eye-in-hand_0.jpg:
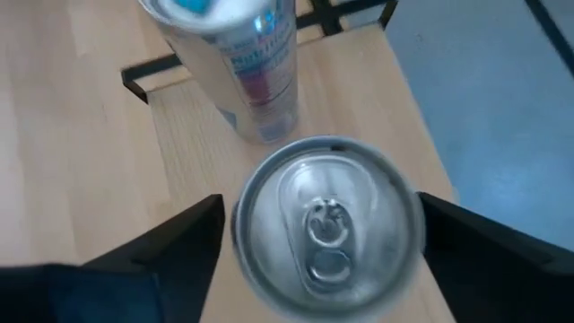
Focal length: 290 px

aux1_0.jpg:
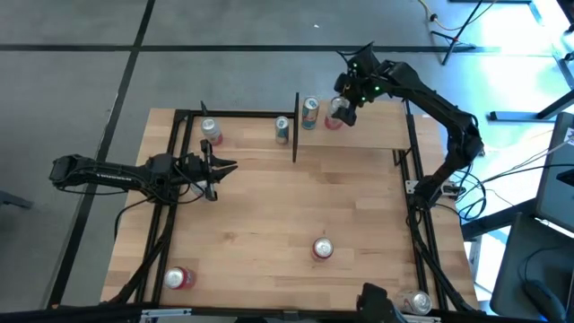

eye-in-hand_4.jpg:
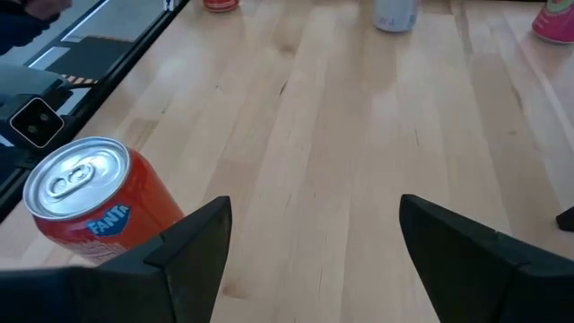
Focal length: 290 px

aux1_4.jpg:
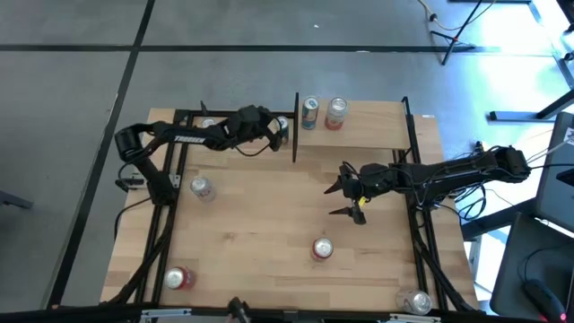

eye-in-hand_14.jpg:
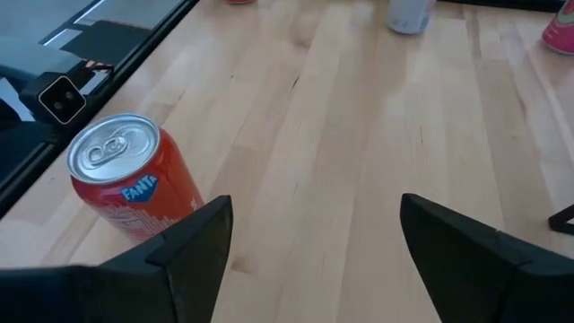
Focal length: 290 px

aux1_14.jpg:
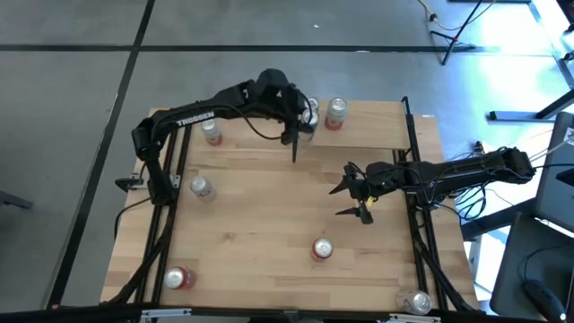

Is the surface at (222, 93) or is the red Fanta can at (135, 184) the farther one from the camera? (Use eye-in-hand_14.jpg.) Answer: surface at (222, 93)
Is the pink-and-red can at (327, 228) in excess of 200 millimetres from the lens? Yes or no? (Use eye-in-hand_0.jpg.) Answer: no
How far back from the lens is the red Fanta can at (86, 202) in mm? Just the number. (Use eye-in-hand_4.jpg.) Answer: 146
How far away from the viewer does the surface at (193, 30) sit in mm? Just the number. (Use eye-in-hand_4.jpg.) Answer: 485
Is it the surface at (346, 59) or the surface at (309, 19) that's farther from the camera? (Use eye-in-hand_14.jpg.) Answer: surface at (309, 19)
